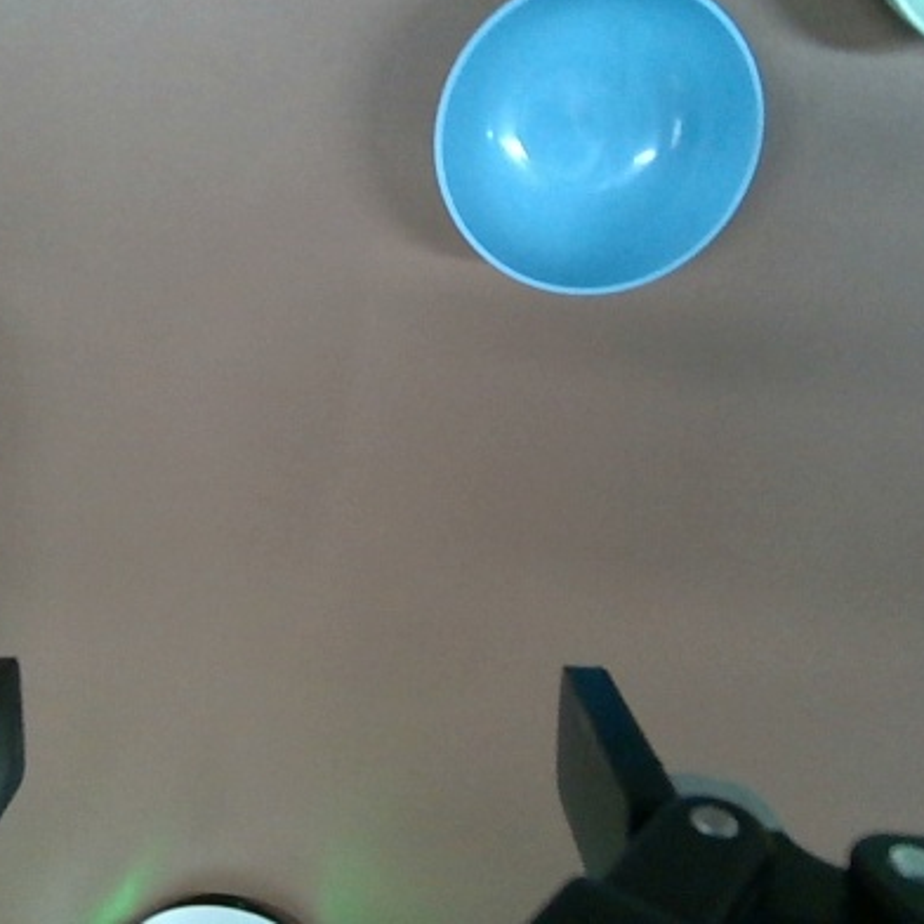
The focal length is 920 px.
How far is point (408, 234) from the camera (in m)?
0.459
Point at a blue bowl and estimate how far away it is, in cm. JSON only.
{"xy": [602, 116], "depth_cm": 42.6}
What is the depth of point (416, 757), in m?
0.589
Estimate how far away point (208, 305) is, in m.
0.479
